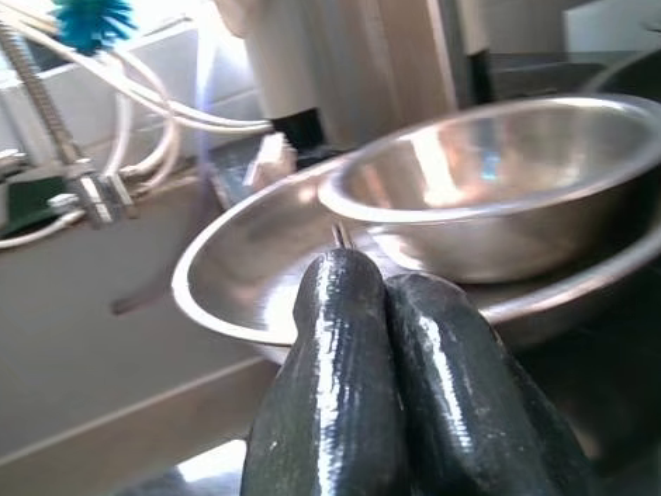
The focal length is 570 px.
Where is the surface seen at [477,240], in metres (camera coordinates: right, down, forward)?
(0.046, -0.002, 0.180)

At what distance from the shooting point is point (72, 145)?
1.368 feet

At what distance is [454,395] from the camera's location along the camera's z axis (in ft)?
0.21

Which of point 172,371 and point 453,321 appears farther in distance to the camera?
point 172,371

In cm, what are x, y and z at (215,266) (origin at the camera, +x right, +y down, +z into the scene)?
(-5.0, 0.8, 24.7)

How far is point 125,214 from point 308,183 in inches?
8.23

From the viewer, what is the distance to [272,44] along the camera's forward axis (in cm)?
46.7

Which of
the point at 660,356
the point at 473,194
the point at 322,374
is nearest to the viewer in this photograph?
the point at 322,374

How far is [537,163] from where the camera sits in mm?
232

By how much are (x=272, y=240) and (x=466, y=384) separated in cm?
21.2

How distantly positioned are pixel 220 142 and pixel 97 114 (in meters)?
0.13

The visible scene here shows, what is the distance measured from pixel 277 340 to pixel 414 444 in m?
0.10

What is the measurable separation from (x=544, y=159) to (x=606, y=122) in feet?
0.09

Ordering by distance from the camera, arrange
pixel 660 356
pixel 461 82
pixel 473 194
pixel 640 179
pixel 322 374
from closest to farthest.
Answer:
pixel 322 374, pixel 660 356, pixel 640 179, pixel 473 194, pixel 461 82

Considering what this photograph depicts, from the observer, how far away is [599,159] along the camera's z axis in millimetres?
211

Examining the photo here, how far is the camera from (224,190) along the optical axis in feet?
1.49

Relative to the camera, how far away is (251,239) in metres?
0.27

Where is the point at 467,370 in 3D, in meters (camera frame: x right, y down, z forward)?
(0.016, 0.014, 0.066)

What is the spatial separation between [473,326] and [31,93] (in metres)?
0.42

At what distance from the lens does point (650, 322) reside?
0.16 metres

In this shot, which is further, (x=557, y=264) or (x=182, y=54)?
(x=182, y=54)

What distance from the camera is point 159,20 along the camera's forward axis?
56.0 centimetres

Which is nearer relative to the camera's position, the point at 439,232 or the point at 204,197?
the point at 439,232
